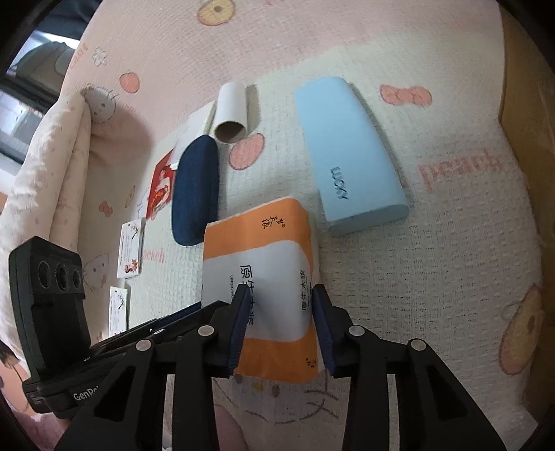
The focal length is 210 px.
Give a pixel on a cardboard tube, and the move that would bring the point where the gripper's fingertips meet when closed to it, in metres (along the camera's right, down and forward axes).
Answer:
(231,115), offset (-0.059, -0.181, 0.099)

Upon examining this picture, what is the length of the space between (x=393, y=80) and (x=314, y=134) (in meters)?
0.126

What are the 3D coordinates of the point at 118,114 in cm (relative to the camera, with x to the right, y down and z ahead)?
(-43.9, -32.5, 39.0)

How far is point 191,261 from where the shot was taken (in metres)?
0.235

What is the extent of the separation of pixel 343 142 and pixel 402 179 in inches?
2.06

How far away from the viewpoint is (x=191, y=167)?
9.50 inches

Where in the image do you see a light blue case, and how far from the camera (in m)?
(347,153), 0.138 m

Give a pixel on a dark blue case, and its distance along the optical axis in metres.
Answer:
[198,194], 0.221 metres

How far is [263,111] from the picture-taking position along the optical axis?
250 millimetres

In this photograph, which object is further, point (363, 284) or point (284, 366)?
point (363, 284)

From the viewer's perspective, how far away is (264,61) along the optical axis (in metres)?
0.263

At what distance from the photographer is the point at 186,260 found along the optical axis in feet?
0.793

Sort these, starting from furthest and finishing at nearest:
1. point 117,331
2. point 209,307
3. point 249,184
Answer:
1. point 117,331
2. point 249,184
3. point 209,307

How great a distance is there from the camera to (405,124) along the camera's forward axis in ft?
0.474

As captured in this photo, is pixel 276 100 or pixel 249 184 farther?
pixel 276 100

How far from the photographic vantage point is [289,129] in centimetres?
21.3

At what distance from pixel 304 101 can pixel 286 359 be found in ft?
0.682

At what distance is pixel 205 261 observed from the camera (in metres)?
0.151

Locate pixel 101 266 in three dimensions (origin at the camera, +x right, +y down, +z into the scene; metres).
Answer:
(-0.505, 0.095, 0.444)

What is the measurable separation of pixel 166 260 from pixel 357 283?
24.9 cm
